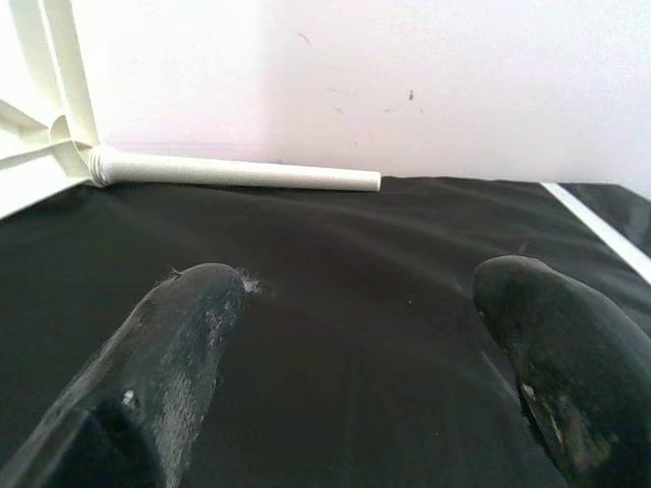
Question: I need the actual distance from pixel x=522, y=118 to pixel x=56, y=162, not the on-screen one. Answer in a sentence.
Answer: The distance is about 23.8 inches.

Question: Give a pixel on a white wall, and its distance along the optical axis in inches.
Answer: x=408, y=81, 22.3 inches

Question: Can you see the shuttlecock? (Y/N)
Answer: N

